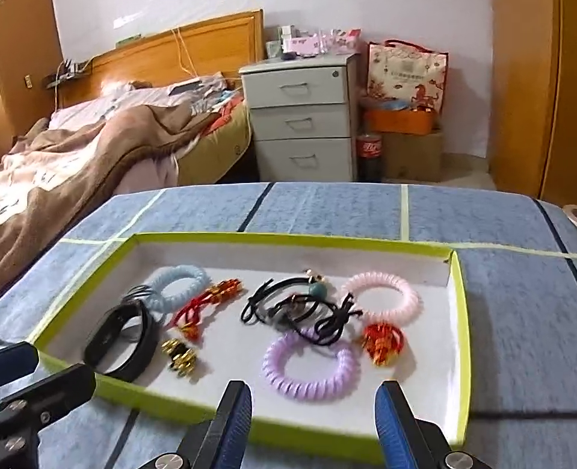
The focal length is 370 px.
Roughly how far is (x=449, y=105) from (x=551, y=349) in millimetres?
1666

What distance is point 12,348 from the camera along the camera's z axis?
154 millimetres

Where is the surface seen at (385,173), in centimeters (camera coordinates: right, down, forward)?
(43.4, -28.7, 162.8)

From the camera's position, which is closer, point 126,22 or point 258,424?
point 258,424

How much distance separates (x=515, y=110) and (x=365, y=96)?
2.129 feet

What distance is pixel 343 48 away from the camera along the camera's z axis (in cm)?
144.5

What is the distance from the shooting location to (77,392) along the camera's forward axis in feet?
0.45

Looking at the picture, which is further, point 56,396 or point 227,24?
point 227,24

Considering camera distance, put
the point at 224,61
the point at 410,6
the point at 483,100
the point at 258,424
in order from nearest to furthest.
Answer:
1. the point at 258,424
2. the point at 410,6
3. the point at 483,100
4. the point at 224,61

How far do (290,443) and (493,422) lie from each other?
0.11 meters

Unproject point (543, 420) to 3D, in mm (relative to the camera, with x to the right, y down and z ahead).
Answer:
(142, 97, 149)

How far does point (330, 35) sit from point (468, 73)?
0.65 metres

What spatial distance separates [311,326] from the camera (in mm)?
237

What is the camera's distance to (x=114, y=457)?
16.9cm

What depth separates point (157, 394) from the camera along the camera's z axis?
169 millimetres

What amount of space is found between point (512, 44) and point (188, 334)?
140.0cm

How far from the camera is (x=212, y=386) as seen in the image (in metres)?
0.21

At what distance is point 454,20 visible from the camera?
1362mm

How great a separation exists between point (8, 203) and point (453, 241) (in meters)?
1.17

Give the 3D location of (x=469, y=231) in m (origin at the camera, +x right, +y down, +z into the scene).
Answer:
(0.166, -0.008, 0.315)

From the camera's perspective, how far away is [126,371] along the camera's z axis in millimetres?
209

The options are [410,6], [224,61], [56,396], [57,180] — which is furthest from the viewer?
[224,61]
